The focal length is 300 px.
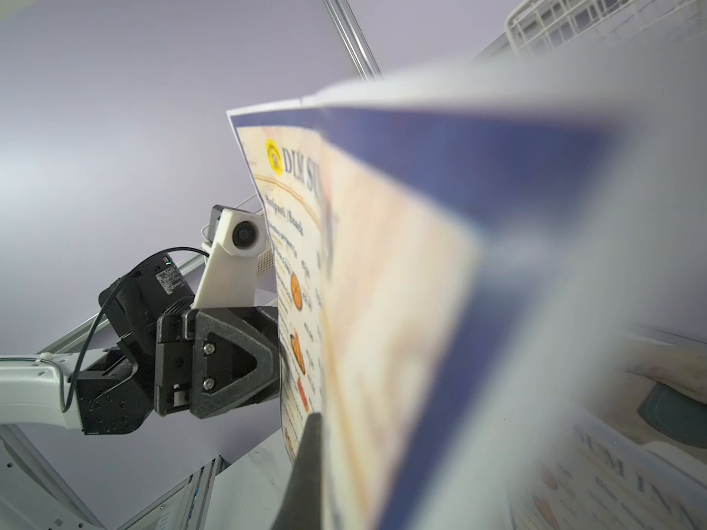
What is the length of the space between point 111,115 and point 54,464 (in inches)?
27.58

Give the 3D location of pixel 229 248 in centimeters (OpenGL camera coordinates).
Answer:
(-9.4, 1.2, -21.5)

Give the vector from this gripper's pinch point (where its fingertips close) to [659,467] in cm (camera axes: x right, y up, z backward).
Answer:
(12.6, -2.4, -3.4)

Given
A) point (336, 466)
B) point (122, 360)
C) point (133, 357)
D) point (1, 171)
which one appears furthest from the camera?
point (1, 171)

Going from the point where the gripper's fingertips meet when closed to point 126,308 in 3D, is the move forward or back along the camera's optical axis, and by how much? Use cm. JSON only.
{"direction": "forward", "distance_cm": 15.0}

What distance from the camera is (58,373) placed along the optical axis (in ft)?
0.851

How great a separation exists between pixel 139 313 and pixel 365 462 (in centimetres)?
26.4

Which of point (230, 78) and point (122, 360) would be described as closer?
point (122, 360)

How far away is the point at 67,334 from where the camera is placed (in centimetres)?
55.3

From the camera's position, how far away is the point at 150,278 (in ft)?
0.825

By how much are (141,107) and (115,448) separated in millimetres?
688

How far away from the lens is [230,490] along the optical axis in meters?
0.565

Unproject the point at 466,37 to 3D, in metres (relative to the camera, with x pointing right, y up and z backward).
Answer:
(0.160, 0.308, -0.442)

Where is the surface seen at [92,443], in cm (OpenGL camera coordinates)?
(-57.3, -36.5, -60.1)

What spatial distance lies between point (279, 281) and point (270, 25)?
0.683 meters

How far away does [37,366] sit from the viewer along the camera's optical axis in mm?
265

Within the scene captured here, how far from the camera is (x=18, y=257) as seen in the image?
20.52 inches

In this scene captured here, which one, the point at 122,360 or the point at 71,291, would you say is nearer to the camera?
the point at 122,360

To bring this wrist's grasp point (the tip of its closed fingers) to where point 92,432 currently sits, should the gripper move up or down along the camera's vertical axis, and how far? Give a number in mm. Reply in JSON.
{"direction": "down", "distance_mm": 97}

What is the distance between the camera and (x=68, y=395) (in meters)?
0.249

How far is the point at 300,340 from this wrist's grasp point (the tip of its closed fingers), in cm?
4.1

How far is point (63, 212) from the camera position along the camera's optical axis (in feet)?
1.754

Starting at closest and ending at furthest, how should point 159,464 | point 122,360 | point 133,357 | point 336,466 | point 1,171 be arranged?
point 336,466 < point 133,357 < point 122,360 < point 1,171 < point 159,464

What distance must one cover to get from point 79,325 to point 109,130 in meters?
0.377

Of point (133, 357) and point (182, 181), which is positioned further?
point (182, 181)

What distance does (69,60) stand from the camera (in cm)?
51.2

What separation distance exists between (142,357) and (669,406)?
52.1 cm
